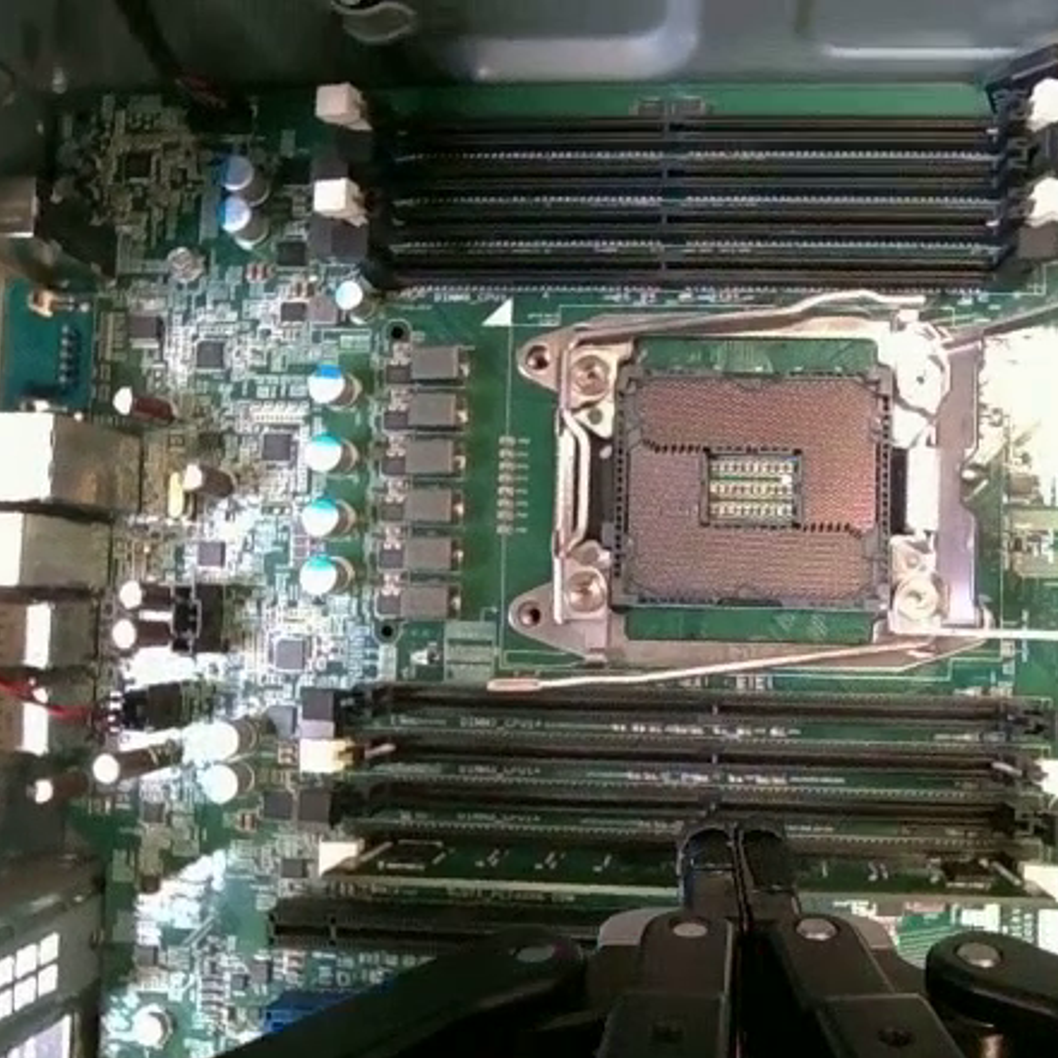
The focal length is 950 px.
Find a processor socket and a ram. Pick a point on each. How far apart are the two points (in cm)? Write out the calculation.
Processor socket: pixel (728, 488), depth ≈ 20.3 cm
Ram: pixel (526, 855), depth ≈ 19.7 cm
Offset in the image plane ≈ 8.8 cm
Depth offset = 20.3 − 19.7 = 0.6 cm
Straight-line distance = √(offset in the image plane² + depth offset²) = √(8.8² + 0.6²) = 8.8 cm
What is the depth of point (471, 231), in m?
0.206
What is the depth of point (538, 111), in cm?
20.9
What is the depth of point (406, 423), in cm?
20.8
